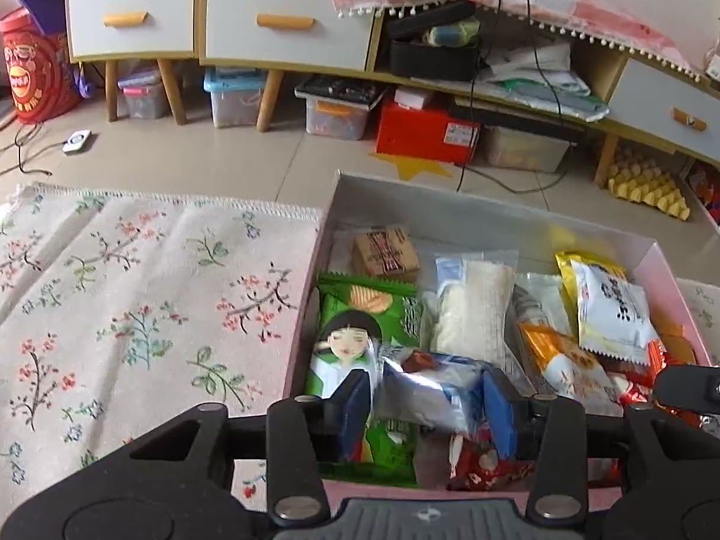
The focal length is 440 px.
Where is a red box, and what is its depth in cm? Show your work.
Position in the image: (429, 135)
Edge pixels: (379, 123), (478, 138)
Span in pixels = √((478 − 379)² + (138 − 123)²) = 100 px
Actual span ≈ 22.7 cm
Depth = focal length × actual span / span in pixels = 440 × 22.7 / 100 = 99.9 cm
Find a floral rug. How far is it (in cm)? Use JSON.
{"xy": [107, 313], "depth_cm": 20.9}
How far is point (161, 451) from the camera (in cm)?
7.3
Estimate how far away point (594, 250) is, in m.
0.320
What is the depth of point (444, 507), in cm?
6.1
